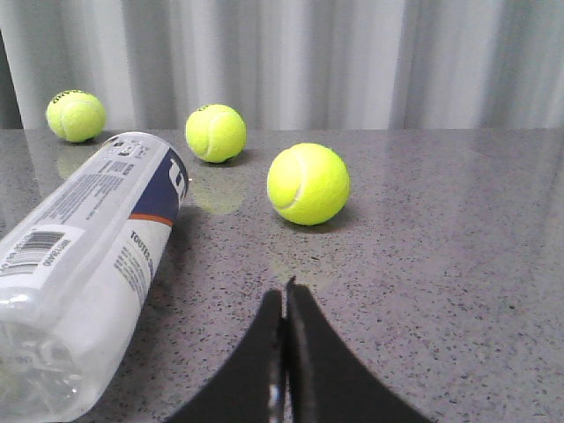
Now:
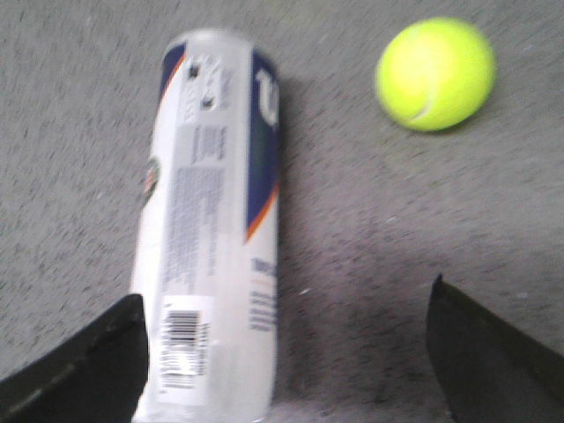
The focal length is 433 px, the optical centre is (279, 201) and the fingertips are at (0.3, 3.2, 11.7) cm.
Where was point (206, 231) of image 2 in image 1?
[94, 199]
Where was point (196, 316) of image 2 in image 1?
[59, 235]
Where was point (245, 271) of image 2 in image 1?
[123, 232]
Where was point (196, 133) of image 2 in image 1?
[108, 162]
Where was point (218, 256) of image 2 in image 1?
[99, 212]
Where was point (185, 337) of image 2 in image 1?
[41, 243]
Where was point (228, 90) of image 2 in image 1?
[143, 153]
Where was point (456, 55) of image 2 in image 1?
[322, 162]
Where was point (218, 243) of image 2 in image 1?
[103, 206]
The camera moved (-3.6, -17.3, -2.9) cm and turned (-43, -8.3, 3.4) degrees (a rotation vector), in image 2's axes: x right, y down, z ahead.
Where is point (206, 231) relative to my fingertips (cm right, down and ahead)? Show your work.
Same point in image 1: (94, 199)
Lens distortion: small
Corrected for the turn = (94, 199) rotated by (43, 8.3, -3.4) degrees = (106, -178)
Parallax in y = -178 - 231 = -409 px
Pixels from centre = -178 - 201 = -379 px
Depth = (focal length * move down - pixels from centre * move ahead) / parallax = (433 * (-17.3) - (-379) * (-2.9)) / (-409) = (-7490.9 - 1099.1) / (-409) = -8590 / (-409) = 21.0 cm
Right of the camera = (x - centre x) * depth / focal length = (206 - 279) * 21.0 / 433 = -3.5 cm
Down from the camera = (y - centre y) * depth / focal length = (231 - 201) * 21.0 / 433 = 1.5 cm
Offset = (right, down, depth) - fingertips = (-3.5, 1.5, 21.0) - (0.3, 3.2, 11.7) = (-3.8, -1.7, 9.3) cm
Would closing now pinch that exact spot? no
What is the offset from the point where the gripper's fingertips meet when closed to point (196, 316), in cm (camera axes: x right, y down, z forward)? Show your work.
Same point in image 1: (59, 235)
Lens distortion: small
Corrected for the turn = (59, 235) rotated by (43, 8.3, -3.4) degrees = (84, -116)
Parallax in y = -116 - 316 = -432 px
Pixels from centre = -116 - 201 = -317 px
Depth = (focal length * move down - pixels from centre * move ahead) / parallax = (433 * (-17.3) - (-317) * (-2.9)) / (-432) = (-7490.9 - 919.3) / (-432) = -8410.2 / (-432) = 19.5 cm
Right of the camera = (x - centre x) * depth / focal length = (196 - 279) * 19.5 / 433 = -3.7 cm
Down from the camera = (y - centre y) * depth / focal length = (316 - 201) * 19.5 / 433 = 5.2 cm
Offset = (right, down, depth) - fingertips = (-3.7, 5.2, 19.5) - (0.3, 3.2, 11.7) = (-4.0, 2.0, 7.8) cm
Would closing now pinch that exact spot? no
